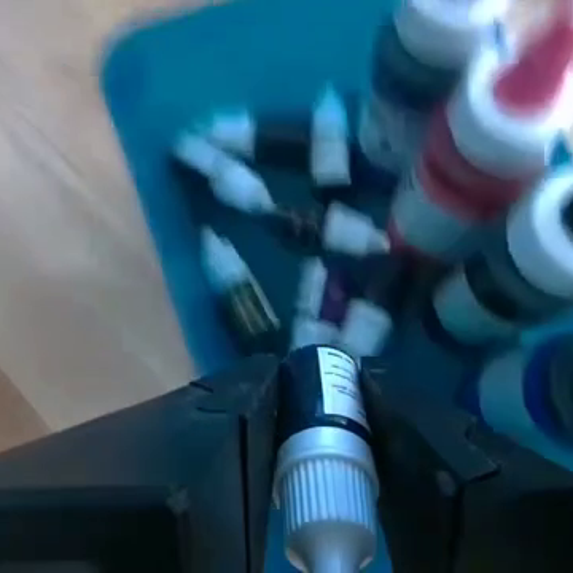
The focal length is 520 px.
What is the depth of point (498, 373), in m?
0.156
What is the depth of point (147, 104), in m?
0.192
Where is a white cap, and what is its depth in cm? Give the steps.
Location: (443, 26)
Edge pixels: (398, 33), (492, 33)
Span in the image = 492 - 398 = 94 px
Physical span ≈ 2.4 cm
Distance from the camera = focal length × physical span / span in the image = 520 × 2.4 / 94 = 13.3 cm
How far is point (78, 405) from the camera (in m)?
0.202
